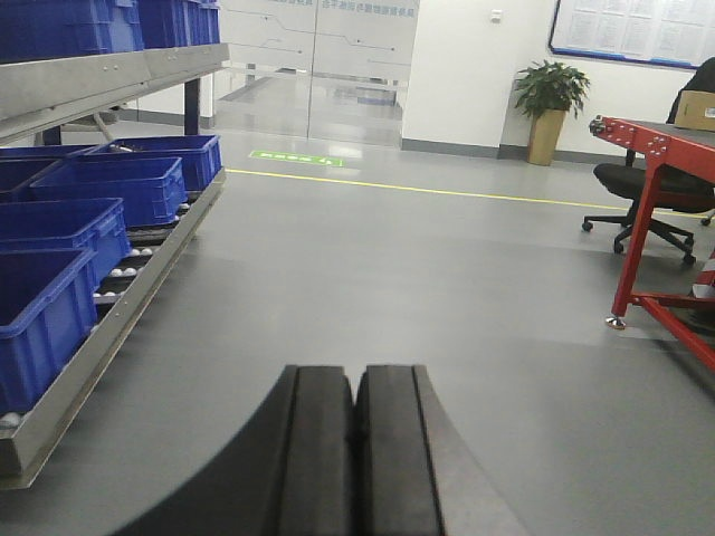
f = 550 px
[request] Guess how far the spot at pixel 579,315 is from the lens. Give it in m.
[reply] 2.27 metres
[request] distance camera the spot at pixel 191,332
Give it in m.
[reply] 1.85 metres
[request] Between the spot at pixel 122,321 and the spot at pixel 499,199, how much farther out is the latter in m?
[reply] 2.66 metres
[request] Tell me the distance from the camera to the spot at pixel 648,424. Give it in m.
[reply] 1.63 metres
